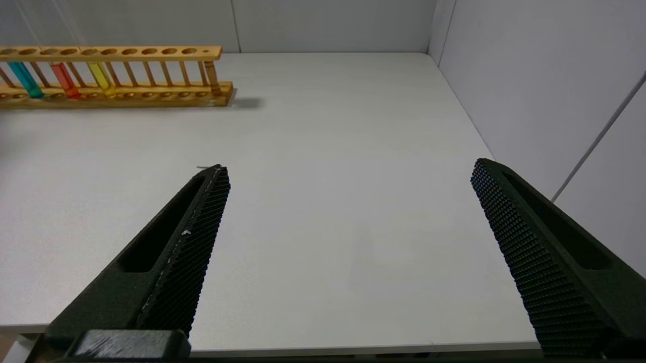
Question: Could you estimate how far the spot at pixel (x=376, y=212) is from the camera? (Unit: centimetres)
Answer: 38.8cm

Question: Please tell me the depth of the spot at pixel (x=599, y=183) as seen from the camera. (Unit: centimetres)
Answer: 31.7cm

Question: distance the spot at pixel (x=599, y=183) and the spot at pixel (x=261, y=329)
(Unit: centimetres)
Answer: 34.3cm

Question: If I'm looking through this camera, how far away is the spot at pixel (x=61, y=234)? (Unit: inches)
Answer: 11.9in

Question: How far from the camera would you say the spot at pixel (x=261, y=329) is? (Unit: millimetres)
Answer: 256mm

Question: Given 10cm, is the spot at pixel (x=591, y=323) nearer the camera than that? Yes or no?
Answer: yes

